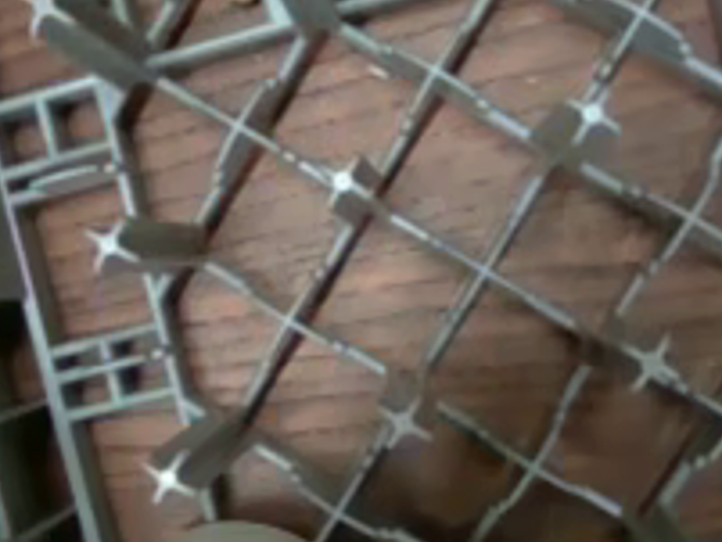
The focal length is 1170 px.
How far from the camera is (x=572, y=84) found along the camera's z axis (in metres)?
0.327

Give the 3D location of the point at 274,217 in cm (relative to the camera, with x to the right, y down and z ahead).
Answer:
(-2.5, -1.5, 33.3)

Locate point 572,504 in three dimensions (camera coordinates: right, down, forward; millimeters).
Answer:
(58, 65, 324)

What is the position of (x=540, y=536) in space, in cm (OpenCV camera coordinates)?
(4.9, 7.4, 32.5)

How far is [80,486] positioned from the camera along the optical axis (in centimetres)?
32.5

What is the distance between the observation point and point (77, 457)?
1.065 feet

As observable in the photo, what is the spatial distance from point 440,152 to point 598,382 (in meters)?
0.077

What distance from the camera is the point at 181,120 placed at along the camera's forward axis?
334mm

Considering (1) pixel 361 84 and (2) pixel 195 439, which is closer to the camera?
(2) pixel 195 439

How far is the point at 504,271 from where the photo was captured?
0.329 m

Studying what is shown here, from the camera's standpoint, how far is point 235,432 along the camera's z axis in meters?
0.306

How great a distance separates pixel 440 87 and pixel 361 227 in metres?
0.043

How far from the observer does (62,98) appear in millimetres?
327

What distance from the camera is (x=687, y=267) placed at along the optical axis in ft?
1.071

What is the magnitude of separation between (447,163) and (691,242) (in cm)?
6.9

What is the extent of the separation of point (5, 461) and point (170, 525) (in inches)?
2.45

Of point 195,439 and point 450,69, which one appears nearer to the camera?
point 195,439

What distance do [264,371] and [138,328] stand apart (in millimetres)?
37

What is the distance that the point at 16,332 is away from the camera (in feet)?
1.050
